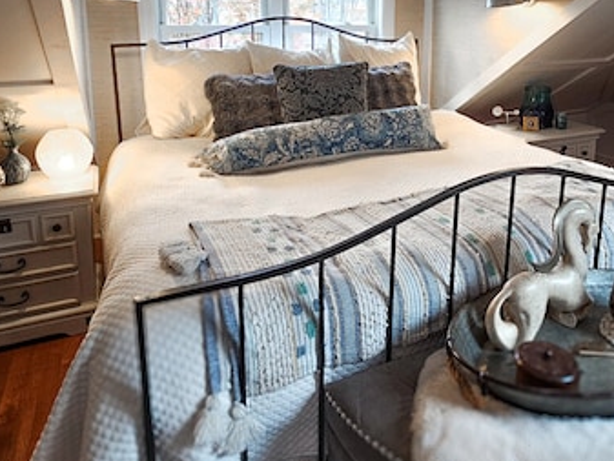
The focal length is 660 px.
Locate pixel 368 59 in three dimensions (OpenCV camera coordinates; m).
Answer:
(0.31, -0.85, 3.23)

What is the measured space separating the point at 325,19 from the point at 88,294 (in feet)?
7.16

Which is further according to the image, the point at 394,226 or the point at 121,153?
the point at 121,153

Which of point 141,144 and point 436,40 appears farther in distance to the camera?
point 436,40

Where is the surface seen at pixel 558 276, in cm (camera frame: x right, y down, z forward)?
(60, 11, 151)

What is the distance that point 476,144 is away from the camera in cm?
287

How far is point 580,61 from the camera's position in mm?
3806

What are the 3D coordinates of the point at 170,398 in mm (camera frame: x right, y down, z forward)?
(-268, 338, 1383)

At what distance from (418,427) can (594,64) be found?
341 centimetres

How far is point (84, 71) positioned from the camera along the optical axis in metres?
3.25

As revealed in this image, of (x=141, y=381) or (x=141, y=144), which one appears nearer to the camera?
(x=141, y=381)

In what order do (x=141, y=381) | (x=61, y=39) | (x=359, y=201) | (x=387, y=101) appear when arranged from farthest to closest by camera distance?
(x=387, y=101) → (x=61, y=39) → (x=359, y=201) → (x=141, y=381)

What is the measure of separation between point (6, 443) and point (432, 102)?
127 inches

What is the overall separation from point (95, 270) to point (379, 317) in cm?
167

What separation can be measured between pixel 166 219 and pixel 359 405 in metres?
0.87

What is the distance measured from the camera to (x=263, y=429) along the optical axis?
150 cm

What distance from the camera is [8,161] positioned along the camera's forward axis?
282 centimetres

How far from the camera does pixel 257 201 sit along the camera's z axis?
2.15m

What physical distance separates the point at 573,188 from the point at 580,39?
5.70ft

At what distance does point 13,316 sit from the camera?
9.12 feet

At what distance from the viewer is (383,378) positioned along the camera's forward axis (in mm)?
1497

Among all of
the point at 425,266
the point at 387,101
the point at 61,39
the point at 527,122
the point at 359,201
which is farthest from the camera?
the point at 527,122

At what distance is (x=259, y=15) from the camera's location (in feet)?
12.7
